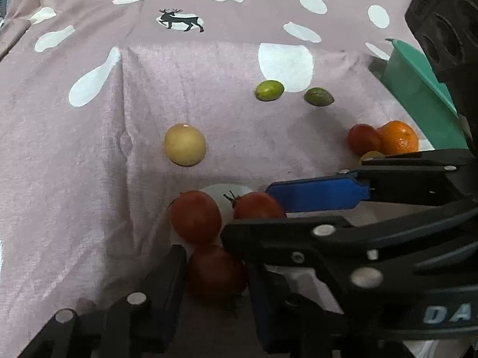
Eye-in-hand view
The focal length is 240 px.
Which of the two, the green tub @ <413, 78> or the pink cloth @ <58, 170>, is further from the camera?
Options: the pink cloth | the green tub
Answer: the green tub
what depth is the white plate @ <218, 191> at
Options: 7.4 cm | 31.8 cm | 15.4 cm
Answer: 15.4 cm
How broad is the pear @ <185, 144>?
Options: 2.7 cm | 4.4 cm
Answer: 2.7 cm
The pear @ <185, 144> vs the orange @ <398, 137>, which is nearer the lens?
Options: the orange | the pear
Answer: the pear
